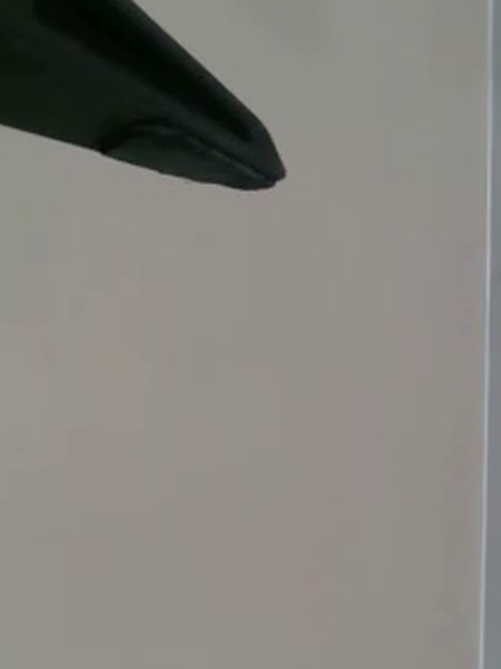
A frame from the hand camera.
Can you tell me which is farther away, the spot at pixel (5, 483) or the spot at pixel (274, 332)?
The spot at pixel (274, 332).

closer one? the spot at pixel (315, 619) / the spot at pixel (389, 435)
The spot at pixel (315, 619).

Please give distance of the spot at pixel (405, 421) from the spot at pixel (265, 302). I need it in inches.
7.3 in.

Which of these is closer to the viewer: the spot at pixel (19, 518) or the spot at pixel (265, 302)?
The spot at pixel (19, 518).

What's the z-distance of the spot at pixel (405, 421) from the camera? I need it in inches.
23.2 in.

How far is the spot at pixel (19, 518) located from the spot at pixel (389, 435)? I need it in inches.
12.6 in.

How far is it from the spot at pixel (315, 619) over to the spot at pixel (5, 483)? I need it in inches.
10.0 in.

